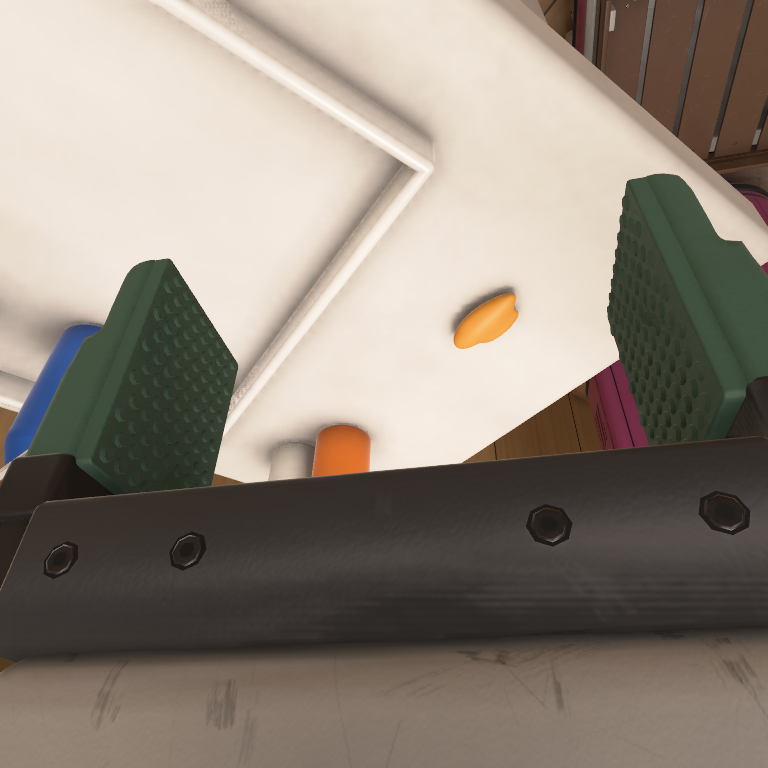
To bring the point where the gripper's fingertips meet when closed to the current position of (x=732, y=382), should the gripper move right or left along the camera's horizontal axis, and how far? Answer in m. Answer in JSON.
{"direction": "right", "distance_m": 0.044}

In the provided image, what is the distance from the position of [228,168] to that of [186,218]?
6.4cm

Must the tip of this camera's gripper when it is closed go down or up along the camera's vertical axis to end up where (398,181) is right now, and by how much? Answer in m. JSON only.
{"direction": "up", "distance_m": 0.129}

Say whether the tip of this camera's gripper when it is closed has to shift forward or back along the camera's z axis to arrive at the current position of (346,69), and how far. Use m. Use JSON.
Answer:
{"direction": "forward", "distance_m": 0.243}

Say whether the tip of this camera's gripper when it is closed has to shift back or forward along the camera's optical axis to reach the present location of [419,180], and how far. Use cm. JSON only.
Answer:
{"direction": "forward", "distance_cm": 26.6}

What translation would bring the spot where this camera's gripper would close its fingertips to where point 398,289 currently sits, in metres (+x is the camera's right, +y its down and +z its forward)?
(0.010, -0.066, 0.391)

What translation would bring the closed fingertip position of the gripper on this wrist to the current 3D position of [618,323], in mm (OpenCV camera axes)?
(48, 9, -7)

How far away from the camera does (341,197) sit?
0.45m

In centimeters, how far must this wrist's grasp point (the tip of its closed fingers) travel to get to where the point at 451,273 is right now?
38.7

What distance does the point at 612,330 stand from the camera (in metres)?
0.13

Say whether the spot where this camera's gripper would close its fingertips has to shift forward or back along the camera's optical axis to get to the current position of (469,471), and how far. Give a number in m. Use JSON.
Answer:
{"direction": "back", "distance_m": 0.062}

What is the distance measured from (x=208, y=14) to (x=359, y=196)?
0.528 ft

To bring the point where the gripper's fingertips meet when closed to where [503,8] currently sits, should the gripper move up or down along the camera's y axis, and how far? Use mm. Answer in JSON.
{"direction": "up", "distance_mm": 215}

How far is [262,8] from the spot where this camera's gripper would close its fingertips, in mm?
312

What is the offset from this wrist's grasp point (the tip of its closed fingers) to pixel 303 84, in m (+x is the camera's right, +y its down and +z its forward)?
(-0.054, -0.164, 0.219)

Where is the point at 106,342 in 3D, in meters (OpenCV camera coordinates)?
(-0.053, -0.008, 0.108)

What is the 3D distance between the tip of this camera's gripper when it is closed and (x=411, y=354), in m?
0.46

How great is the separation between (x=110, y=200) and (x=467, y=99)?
0.29m

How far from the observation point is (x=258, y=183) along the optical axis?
1.444ft

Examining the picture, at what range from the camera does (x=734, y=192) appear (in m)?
0.49
